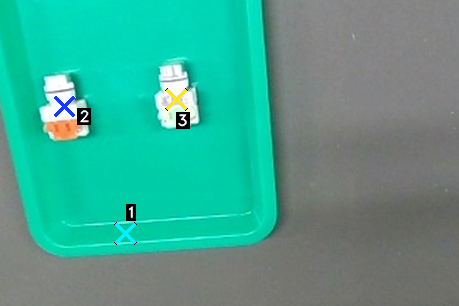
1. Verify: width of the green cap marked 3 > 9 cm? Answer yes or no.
No
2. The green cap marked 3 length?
Around 6.4 cm
